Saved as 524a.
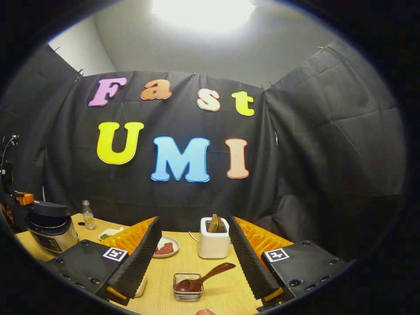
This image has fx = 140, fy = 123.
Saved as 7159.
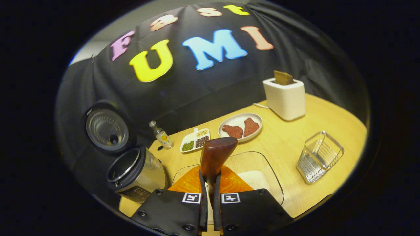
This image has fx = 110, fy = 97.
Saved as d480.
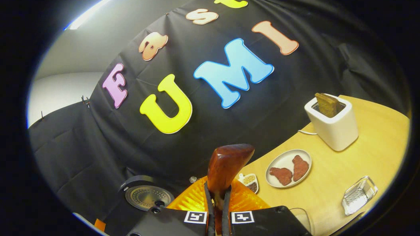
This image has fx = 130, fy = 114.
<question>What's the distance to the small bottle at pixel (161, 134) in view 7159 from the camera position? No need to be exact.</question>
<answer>0.52 metres</answer>
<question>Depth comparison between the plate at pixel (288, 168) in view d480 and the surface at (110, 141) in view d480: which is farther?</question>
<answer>The surface at (110, 141) in view d480</answer>
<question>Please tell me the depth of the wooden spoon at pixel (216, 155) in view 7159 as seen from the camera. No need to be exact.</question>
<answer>0.09 metres</answer>
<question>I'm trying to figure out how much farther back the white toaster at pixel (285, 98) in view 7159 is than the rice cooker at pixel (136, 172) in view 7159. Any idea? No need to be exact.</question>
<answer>0.12 metres</answer>
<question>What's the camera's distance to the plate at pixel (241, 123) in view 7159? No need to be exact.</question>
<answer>0.50 metres</answer>
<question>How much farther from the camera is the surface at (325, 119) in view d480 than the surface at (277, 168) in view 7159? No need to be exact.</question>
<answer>0.06 metres</answer>
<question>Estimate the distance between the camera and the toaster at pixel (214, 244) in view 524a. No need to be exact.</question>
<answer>0.44 metres</answer>
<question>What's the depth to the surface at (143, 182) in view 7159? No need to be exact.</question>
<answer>0.19 metres</answer>
